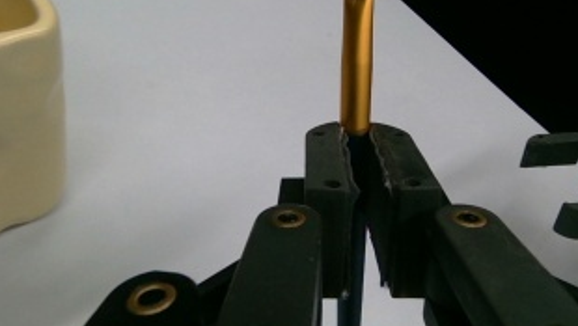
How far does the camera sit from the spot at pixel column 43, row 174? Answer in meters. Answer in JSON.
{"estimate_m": 0.18}
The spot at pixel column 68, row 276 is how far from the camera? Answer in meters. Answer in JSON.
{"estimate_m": 0.20}
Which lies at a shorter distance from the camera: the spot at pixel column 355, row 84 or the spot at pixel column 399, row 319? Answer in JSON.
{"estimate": "spot at pixel column 355, row 84"}
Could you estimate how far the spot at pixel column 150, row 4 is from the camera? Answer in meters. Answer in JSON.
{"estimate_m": 0.35}
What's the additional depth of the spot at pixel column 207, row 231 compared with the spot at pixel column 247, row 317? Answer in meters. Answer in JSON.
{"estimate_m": 0.18}
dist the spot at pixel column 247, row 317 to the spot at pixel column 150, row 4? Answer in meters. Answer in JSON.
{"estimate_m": 0.35}
